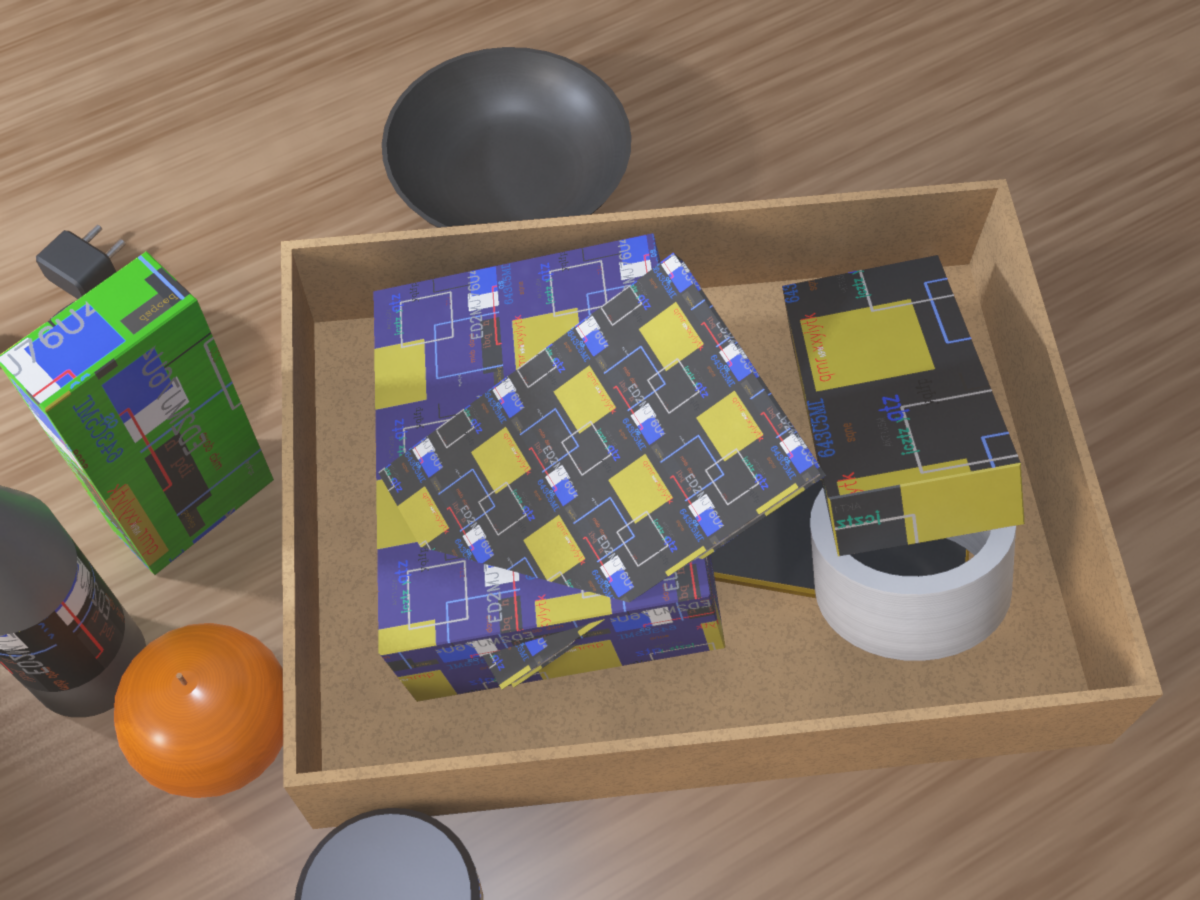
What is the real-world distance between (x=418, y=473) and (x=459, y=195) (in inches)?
9.97

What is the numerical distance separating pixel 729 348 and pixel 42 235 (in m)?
0.46

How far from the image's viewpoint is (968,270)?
0.87 meters

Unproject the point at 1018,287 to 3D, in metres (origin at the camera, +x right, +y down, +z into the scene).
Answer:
(0.227, -0.088, 0.788)

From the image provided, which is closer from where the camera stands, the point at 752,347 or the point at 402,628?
the point at 402,628

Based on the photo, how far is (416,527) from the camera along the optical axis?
0.70m

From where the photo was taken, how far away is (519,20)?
3.168 feet

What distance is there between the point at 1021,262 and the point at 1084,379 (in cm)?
9.5

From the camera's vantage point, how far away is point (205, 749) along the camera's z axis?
662mm

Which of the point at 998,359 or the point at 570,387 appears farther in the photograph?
the point at 998,359

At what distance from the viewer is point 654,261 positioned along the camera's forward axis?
762mm

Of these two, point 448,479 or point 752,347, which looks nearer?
point 448,479

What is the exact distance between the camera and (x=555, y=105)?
2.998 ft

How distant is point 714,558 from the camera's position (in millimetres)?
767

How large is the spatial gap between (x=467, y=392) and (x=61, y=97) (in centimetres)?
39.1

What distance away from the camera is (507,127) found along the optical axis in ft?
3.01

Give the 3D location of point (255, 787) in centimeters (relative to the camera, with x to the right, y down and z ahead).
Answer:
(-17.1, 16.7, 72.0)
